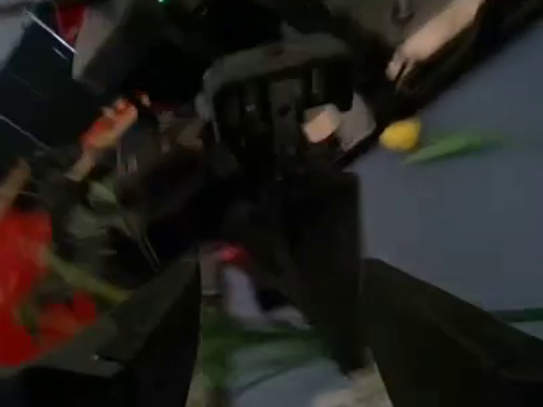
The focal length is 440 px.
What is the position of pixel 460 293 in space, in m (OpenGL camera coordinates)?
(0.175, -0.084, -0.412)

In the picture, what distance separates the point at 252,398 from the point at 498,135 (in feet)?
1.342

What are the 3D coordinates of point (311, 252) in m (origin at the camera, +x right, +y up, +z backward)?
(0.017, -0.021, -0.186)

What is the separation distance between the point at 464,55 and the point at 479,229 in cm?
26.5

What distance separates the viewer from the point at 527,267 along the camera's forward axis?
38.5 centimetres

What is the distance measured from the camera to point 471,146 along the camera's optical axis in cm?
50.4

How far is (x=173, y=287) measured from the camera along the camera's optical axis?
8.6 cm

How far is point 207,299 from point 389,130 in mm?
370

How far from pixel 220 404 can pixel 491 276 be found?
347 mm

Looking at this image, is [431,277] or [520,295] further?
[431,277]

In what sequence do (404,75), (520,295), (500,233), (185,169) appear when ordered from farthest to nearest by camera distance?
(404,75) → (500,233) → (520,295) → (185,169)

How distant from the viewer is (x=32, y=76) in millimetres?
3929

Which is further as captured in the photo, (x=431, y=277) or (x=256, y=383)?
(x=256, y=383)

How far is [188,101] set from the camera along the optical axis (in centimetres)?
24.1

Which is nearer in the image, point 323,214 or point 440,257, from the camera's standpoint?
point 323,214

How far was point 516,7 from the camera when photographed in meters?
0.570

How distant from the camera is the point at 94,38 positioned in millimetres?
217

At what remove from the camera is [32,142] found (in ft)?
13.488

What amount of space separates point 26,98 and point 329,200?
456.4cm

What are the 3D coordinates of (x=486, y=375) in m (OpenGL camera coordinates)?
(0.030, -0.025, -0.063)

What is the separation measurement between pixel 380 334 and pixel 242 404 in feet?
1.540

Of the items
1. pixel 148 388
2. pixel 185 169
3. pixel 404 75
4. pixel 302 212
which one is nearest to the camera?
pixel 148 388

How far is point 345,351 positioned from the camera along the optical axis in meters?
0.170
